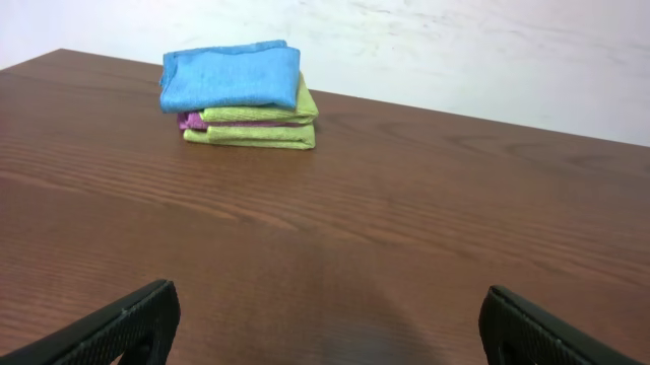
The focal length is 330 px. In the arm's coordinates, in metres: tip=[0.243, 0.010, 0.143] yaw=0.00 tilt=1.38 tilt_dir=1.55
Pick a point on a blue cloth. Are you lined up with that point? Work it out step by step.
Blue cloth: pixel (232, 74)
Where the gripper would land, going straight down: below the picture
Error right in the picture ≈ -0.113 m
Error up in the picture ≈ 0.351 m
Picture right, in the arm's axes = (cos(yaw), sin(yaw)) = (cos(0.00), sin(0.00)) = (1.000, 0.000)
Picture up, in the arm's axes = (-sin(yaw), cos(yaw)) = (0.000, 1.000)
Move = error right · picture right + error up · picture up = -0.113 · (1.000, 0.000) + 0.351 · (0.000, 1.000) = (-0.113, 0.351) m
Goal = tip + move = (0.243, 0.010) + (-0.113, 0.351) = (0.130, 0.361) m
Length of the move = √((-0.113)² + 0.351²) = 0.369 m
Lined up (within 0.02 m)? 0.369 ≥ 0.02, so no
